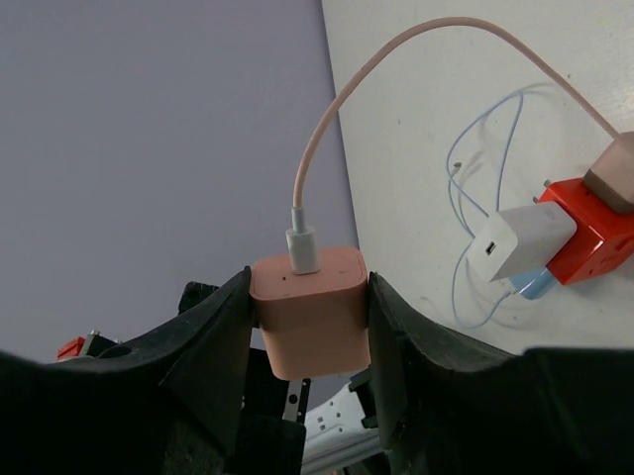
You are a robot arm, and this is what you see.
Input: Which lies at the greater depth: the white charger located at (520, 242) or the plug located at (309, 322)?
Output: the white charger
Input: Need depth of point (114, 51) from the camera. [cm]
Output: 67 centimetres
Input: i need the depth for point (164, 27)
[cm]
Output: 69 centimetres
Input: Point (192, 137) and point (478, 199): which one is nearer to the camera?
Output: point (478, 199)
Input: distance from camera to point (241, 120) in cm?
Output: 74 centimetres
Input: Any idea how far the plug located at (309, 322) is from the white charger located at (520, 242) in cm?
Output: 19 centimetres
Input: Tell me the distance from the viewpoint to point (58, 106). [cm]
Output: 64 centimetres
